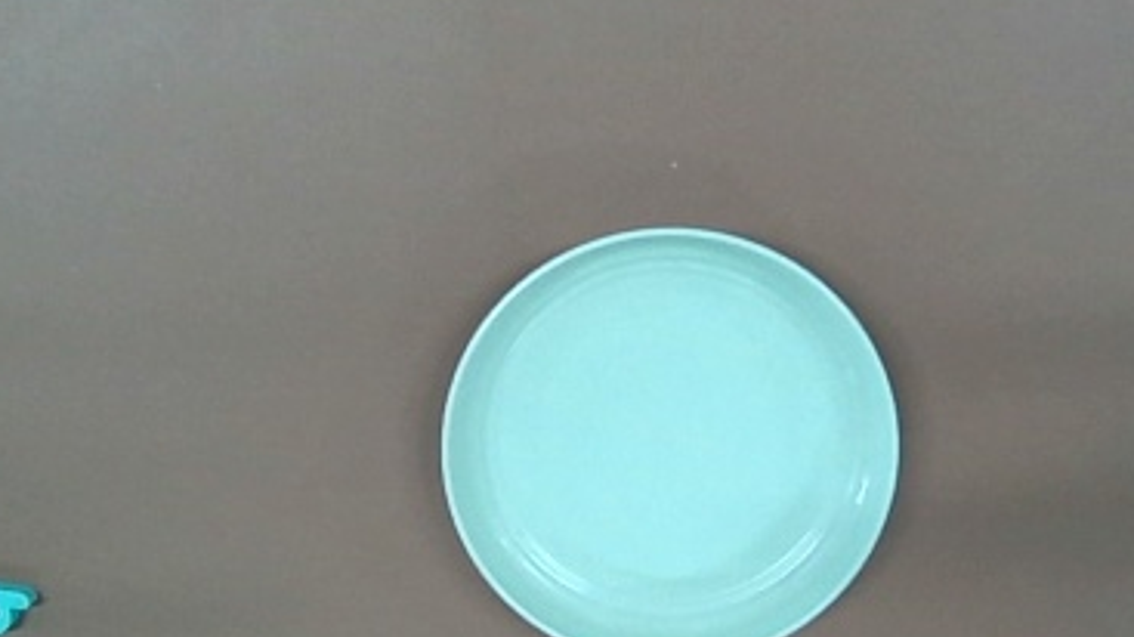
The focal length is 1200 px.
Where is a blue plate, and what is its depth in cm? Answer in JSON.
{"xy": [668, 449], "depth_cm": 54.0}
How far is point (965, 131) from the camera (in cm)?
50.8
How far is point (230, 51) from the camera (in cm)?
49.8
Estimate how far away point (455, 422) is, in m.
0.52
